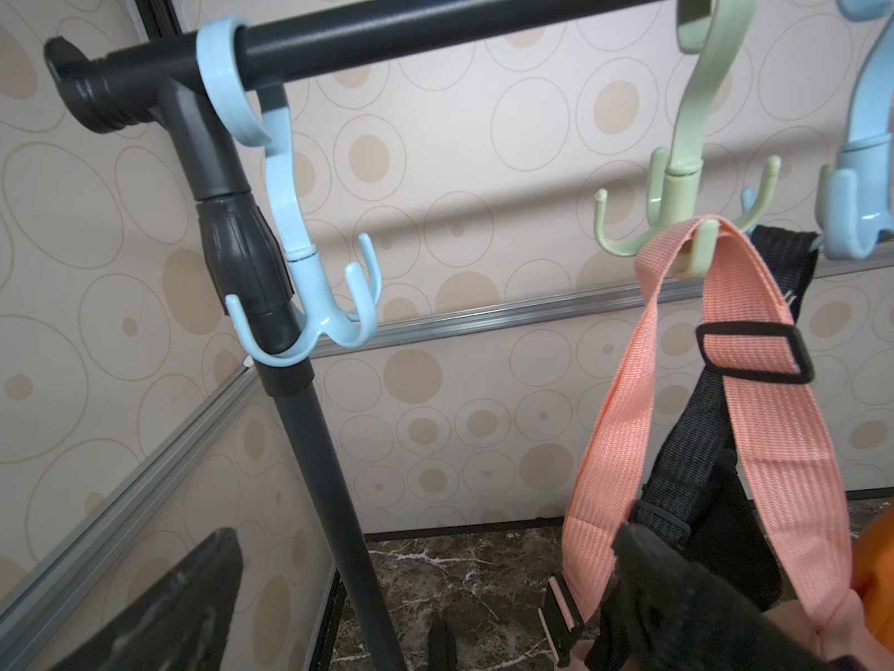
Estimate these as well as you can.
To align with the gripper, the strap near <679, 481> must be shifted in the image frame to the left.
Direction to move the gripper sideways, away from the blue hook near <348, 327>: right.
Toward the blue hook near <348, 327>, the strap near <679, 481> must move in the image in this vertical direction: up.
